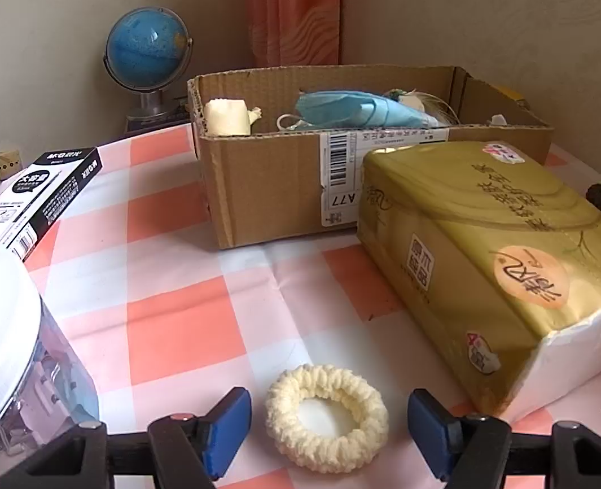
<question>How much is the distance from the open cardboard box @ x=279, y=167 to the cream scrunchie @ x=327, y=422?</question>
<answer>0.124 metres.</answer>
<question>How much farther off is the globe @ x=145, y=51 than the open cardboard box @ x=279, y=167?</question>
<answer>0.640 metres.</answer>
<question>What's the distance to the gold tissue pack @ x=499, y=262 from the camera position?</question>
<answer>0.134 metres.</answer>
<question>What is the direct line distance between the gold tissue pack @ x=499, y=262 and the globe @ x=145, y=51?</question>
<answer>0.950 metres.</answer>
